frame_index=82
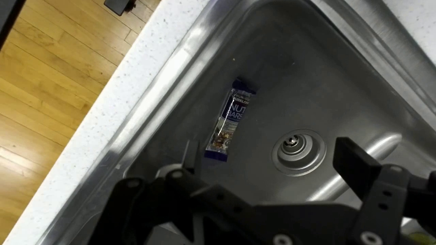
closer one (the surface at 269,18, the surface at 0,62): The surface at 269,18.
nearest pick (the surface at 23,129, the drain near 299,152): The drain near 299,152.
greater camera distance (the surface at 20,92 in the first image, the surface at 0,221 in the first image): The surface at 0,221 in the first image.
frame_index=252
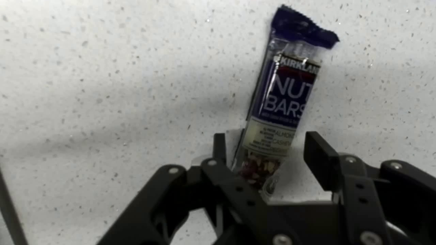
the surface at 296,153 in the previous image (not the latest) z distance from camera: 55 cm.
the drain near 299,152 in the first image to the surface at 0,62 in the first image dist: 129 cm.
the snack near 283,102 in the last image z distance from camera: 17 cm.
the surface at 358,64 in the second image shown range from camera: 19 cm.
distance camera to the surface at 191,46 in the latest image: 17 cm.
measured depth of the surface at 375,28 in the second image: 18 cm.
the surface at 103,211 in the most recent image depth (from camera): 19 cm.
